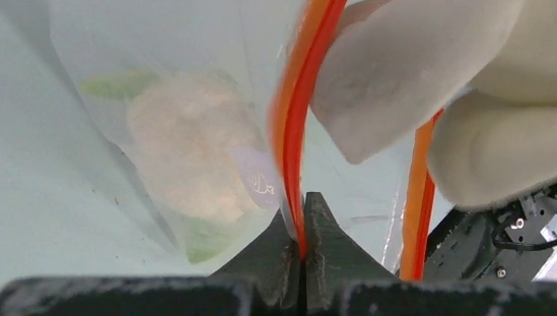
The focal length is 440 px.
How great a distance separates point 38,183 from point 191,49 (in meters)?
0.15

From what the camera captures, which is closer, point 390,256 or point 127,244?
point 127,244

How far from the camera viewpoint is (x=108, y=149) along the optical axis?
0.34 metres

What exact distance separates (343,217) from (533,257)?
0.767ft

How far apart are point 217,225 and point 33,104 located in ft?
0.53

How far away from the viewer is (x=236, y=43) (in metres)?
0.36

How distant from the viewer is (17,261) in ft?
1.06

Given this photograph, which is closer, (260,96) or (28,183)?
(28,183)

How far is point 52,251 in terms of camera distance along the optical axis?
32.8 cm

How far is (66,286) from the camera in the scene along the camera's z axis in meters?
0.04

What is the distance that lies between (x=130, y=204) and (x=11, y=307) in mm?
323

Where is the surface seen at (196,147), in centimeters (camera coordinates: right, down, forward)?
(-6.4, -0.8, 35.1)

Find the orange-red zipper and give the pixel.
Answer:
(307,54)

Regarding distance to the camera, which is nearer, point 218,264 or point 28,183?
point 28,183

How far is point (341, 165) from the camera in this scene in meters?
0.39

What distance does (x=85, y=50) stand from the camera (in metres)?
0.33

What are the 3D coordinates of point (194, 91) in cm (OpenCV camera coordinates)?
(-6.6, -5.2, 35.0)

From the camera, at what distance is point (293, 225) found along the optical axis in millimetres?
112
